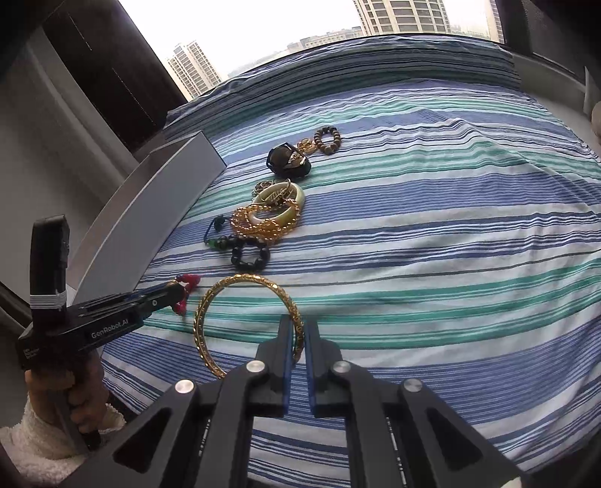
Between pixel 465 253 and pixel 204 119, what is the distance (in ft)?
2.579

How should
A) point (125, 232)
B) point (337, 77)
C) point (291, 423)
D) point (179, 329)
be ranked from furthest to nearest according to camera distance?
point (337, 77) > point (125, 232) > point (179, 329) > point (291, 423)

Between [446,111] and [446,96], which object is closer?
[446,111]

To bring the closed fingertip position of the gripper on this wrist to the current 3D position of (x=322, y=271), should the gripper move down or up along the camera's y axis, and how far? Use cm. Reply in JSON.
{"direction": "up", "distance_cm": 2.4}

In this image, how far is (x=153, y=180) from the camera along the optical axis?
0.324m

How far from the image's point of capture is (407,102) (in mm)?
349

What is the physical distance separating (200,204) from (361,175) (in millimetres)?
289

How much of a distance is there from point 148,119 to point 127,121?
0.145 m

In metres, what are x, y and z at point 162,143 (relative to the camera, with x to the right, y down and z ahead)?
(-0.532, -0.455, 0.718)

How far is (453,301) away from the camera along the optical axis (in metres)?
0.157

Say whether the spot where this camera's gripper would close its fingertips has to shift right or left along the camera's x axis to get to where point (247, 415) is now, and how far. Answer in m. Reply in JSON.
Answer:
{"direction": "left", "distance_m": 0.016}

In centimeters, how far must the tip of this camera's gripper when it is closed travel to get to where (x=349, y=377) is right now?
6.0

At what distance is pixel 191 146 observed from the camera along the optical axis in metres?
0.362

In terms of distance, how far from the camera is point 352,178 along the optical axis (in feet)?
0.916

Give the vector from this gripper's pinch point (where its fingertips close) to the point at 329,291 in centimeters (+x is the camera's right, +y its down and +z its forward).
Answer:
(2.8, -0.7, 7.9)

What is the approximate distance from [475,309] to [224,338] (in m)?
0.239

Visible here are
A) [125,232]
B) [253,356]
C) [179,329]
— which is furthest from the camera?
[125,232]

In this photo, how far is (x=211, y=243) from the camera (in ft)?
1.006

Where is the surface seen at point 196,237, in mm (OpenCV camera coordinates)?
(-158, -33, 339)

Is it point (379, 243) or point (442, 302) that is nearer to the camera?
point (442, 302)

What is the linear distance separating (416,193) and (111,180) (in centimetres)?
109.9

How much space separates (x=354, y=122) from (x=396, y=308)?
35.1 cm

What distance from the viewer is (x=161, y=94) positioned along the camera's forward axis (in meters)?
0.634

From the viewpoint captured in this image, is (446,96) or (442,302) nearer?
(442,302)

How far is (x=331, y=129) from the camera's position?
0.358 metres

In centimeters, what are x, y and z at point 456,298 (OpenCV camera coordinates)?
(13.2, 3.3, 15.7)

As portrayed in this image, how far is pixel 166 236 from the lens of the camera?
1.236 ft
